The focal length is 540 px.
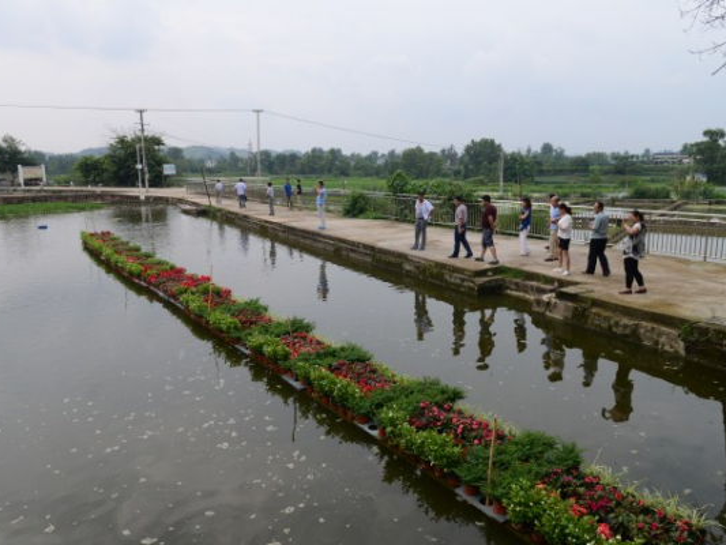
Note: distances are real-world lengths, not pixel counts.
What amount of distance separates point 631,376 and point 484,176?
194 feet

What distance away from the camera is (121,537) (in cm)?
456

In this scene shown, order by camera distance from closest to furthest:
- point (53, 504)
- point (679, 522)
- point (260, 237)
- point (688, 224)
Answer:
point (679, 522) < point (53, 504) < point (688, 224) < point (260, 237)

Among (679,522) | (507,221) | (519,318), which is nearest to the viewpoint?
(679,522)

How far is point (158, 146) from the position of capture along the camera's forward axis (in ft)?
170

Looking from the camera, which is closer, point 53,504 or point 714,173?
point 53,504

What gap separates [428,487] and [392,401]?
112 centimetres

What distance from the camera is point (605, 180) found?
67.3 m

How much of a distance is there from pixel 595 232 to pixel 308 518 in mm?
8118

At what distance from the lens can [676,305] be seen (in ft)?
27.8

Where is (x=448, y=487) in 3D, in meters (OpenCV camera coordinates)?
(0.80, 2.00, 5.07)

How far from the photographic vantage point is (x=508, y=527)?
4.48 metres

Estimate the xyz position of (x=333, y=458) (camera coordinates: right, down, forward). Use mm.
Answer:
(-310, 1932, 5654)

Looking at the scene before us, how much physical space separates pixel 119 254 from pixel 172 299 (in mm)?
5170

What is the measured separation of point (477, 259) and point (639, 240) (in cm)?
418

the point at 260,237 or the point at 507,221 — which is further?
the point at 260,237

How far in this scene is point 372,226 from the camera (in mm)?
19856

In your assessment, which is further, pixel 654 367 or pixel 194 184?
pixel 194 184

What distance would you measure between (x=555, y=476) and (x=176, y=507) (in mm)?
3327

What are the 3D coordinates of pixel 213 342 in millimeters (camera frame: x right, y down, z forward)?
(-2554, 1196, 9317)

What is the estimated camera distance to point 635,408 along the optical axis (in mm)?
6494

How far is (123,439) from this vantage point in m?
6.11

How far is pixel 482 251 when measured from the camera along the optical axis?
12542 millimetres
